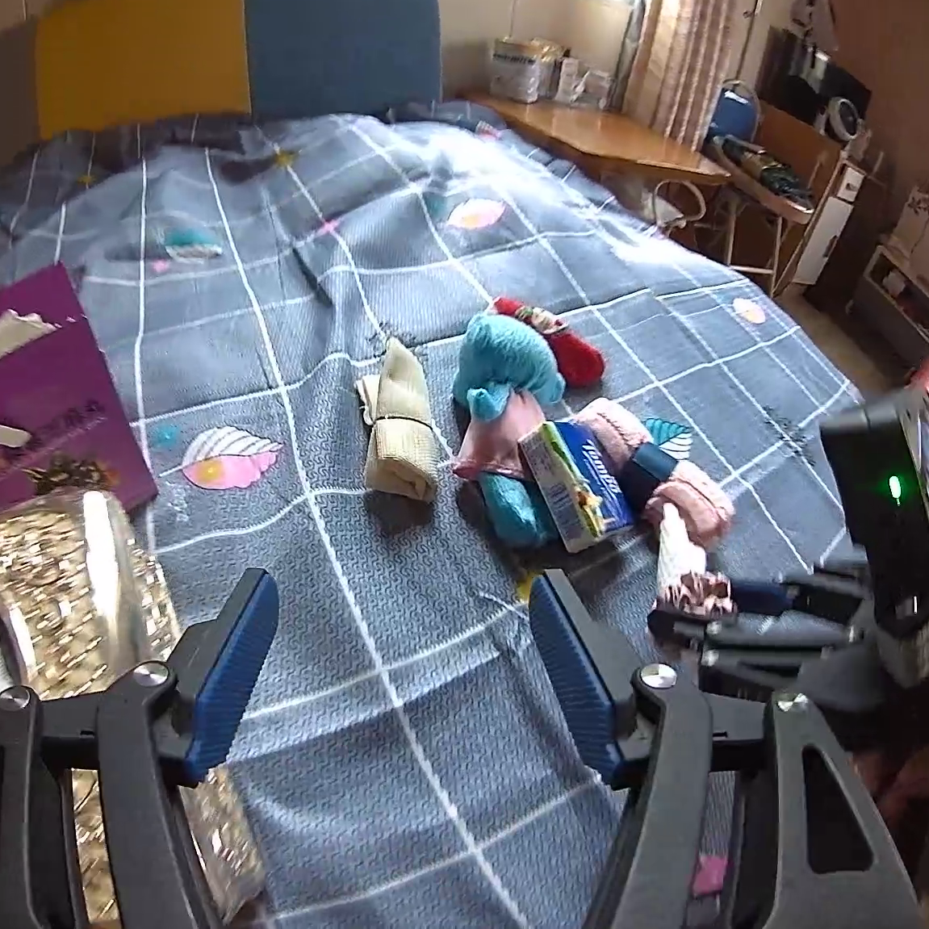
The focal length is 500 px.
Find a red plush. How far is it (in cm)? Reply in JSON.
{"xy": [581, 362], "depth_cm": 37.1}
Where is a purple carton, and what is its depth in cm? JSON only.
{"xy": [16, 406], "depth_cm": 17.4}
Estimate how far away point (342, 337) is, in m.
0.367
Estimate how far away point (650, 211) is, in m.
0.917
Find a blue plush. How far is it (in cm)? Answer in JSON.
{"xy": [504, 355], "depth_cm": 30.2}
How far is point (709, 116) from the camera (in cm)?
113.5
